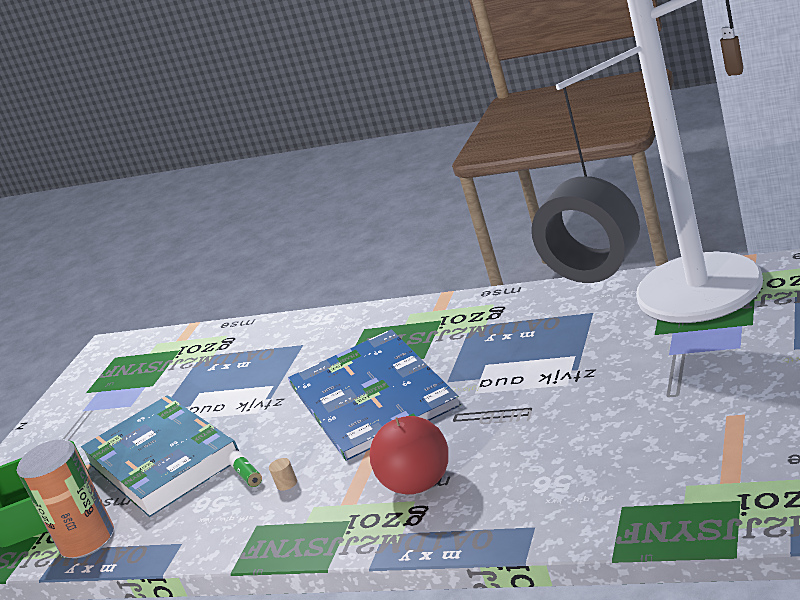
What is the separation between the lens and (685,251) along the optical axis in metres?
1.48

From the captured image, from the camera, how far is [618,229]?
1.34 metres

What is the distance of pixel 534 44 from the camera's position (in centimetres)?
292.5

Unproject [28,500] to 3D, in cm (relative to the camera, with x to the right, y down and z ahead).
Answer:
(-42.9, 23.1, 144.4)

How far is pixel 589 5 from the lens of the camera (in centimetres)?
283.6

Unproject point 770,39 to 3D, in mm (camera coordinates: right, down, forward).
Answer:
(696, -490, 2350)

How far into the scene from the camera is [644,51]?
1364 millimetres

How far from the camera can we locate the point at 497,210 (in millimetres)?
3588

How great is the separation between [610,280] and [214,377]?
1.774 feet

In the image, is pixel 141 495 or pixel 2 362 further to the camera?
pixel 2 362

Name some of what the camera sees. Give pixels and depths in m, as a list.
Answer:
- USB stick (731, 52): 1.324 m
- book (370, 391): 1.504 m

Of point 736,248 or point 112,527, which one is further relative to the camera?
point 736,248

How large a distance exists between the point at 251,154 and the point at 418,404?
3307 mm

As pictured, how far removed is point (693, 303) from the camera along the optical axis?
1463 millimetres

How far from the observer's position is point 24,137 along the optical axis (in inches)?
193.82

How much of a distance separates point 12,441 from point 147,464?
30.9 cm

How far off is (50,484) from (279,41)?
3.20 metres

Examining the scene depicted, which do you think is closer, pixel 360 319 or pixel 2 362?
pixel 360 319
